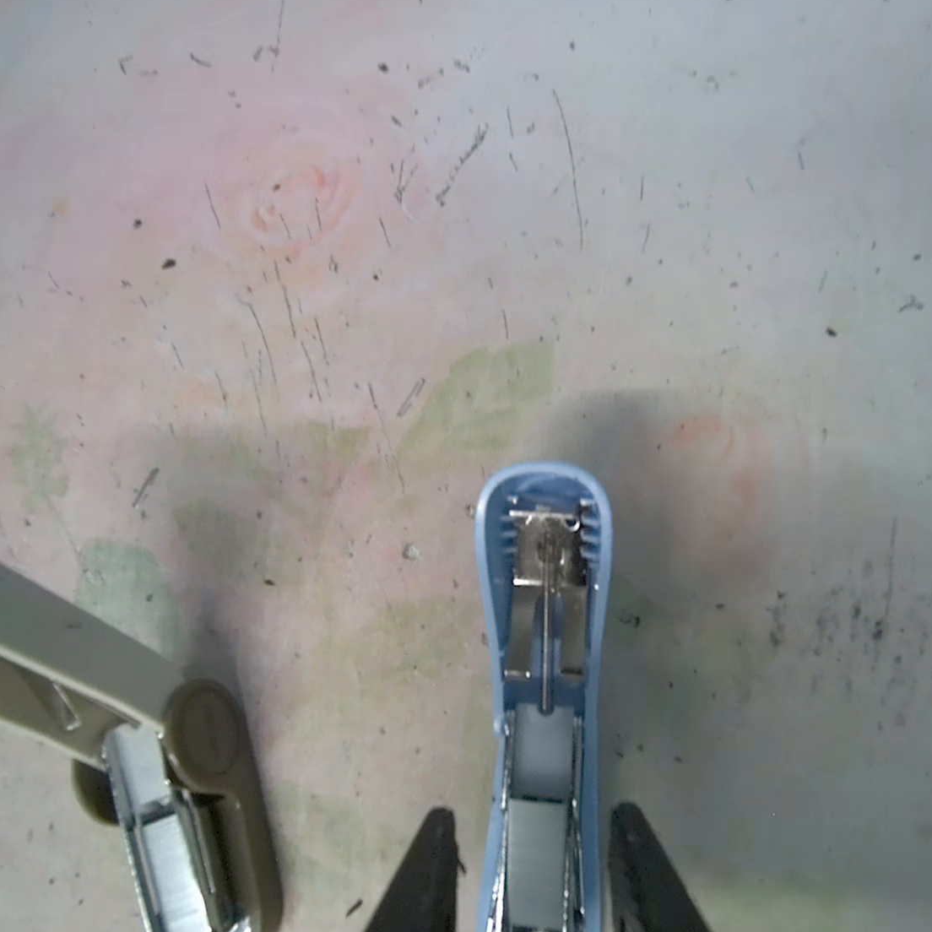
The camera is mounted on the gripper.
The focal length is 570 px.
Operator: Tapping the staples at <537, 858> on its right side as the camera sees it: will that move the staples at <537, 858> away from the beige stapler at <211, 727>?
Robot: no
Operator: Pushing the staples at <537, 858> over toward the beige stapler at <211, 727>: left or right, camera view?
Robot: left
